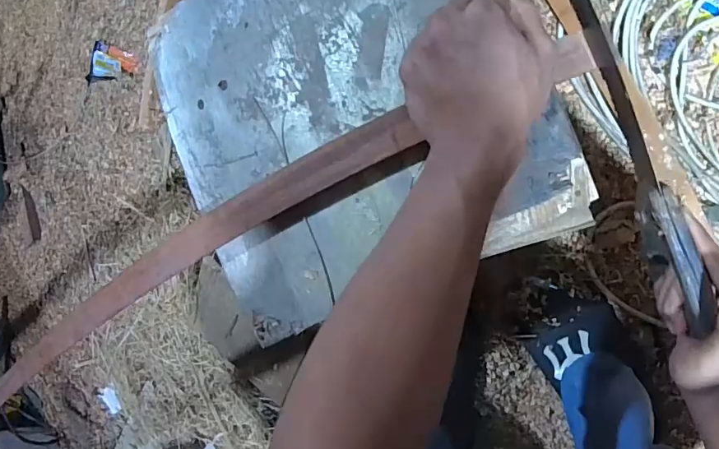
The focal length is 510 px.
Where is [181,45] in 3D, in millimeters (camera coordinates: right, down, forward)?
(-175, -158, 428)

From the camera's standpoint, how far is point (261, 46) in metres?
0.400

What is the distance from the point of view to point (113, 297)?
479 millimetres

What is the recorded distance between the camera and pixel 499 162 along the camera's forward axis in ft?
0.939

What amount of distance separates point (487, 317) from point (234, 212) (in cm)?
32.9

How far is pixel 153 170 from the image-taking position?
2.467ft

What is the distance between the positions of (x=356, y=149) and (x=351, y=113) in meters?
0.034

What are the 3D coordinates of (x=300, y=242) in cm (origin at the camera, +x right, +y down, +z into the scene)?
(-4.9, 1.4, 41.4)

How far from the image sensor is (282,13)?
1.287 ft

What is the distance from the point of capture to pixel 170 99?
437 mm

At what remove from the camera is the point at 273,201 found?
397 millimetres

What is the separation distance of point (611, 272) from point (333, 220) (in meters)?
0.298

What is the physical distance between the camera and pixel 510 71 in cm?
28.2

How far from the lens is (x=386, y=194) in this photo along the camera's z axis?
0.382 metres

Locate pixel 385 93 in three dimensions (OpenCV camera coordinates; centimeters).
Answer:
(1.6, -9.7, 37.3)
